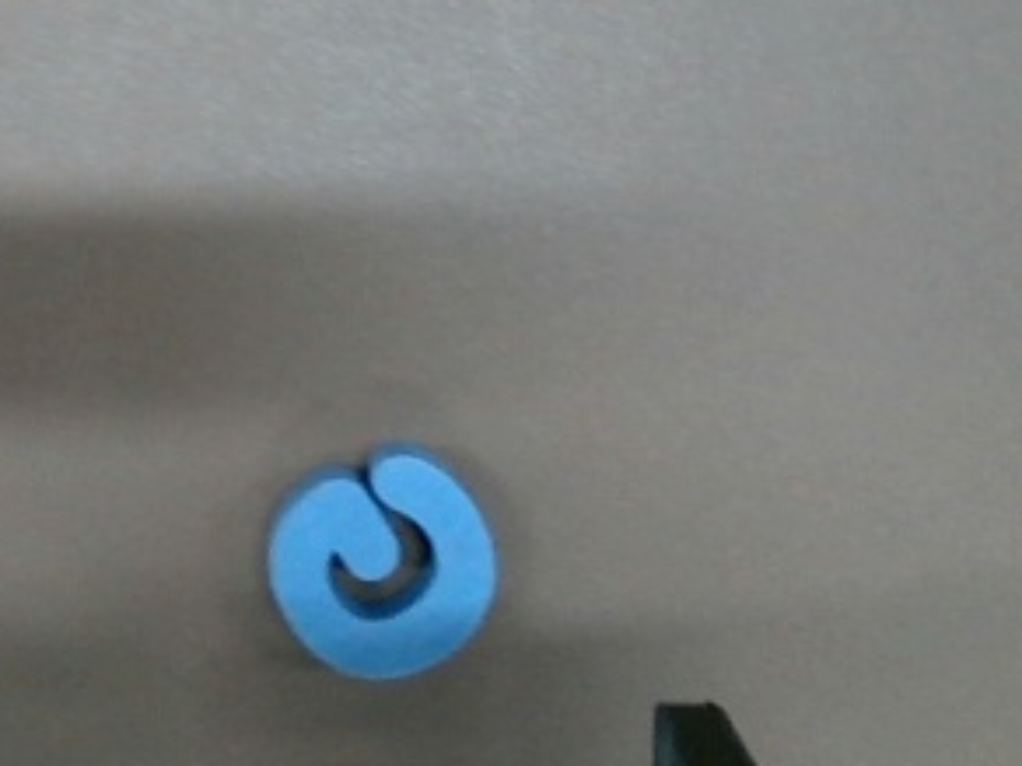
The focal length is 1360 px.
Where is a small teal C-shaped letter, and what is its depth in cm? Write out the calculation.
Position in the image: (383, 547)
Edge pixels: (333, 469), (432, 666)
Size in the image = sqrt((432 - 333)**2 + (666 - 469)**2) = 220 px
Physical size ~ 3.1 cm
Distance from the camera = focal length * physical size / size in the image = 1360 * 3.1 / 220 = 19.2 cm
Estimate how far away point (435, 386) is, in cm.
19.7
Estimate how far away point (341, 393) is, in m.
0.196
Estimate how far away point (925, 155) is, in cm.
20.0
